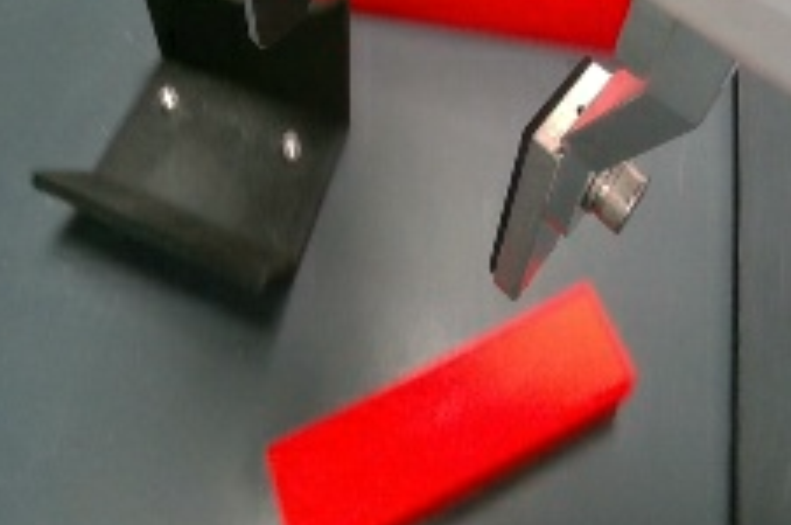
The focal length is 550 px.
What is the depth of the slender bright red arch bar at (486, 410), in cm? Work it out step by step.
True span ≈ 15.1 cm
Edges: (281, 517), (622, 340)
Span in the image = √((622 − 281)² + (517 − 340)²) = 384 px
Distance = focal length × true span ÷ span in the image = 550 × 15.1 ÷ 384 = 21.6 cm
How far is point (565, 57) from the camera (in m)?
0.340
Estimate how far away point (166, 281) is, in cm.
27.0
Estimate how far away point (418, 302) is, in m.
0.267
